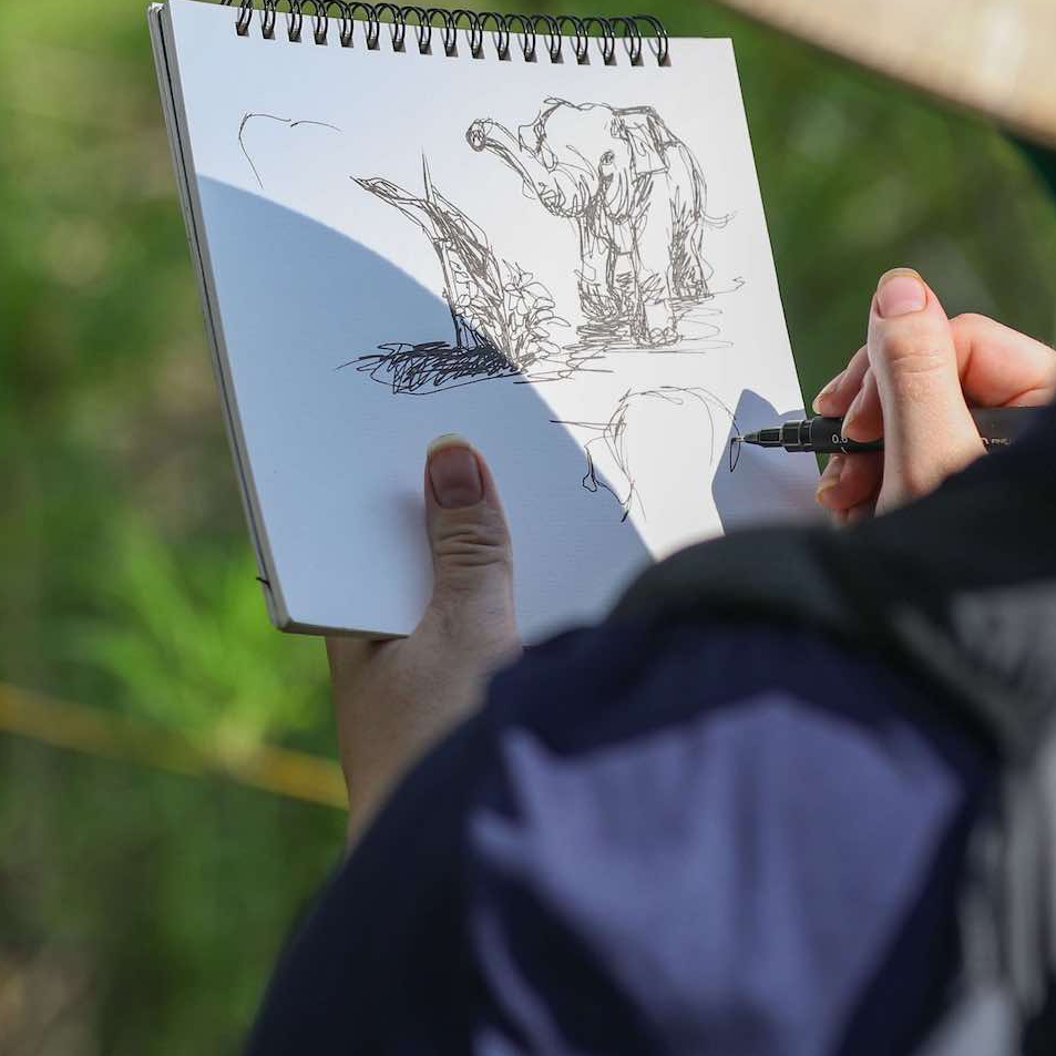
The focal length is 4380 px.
Depth of the white paper page from the viewer? Round it. 116 centimeters
What's the distance from my viewpoint to the black marker pen near (x=837, y=446)? Round it. 114 centimeters
Tell me the distance between the camera and pixel (x=498, y=243). Round it. 116 centimeters
What is the distance between the camera and pixel (x=475, y=388)? Round it. 115 centimeters
From where this photo was taken, how far away is pixel (x=588, y=233)? Round it. 117 centimeters
Quick one: depth of pixel (x=591, y=143)? Round it. 117 centimeters
In the actual world, the black marker pen near (x=837, y=446) is how far from the white paper page near (x=533, y=287)? Round it. 9 centimeters
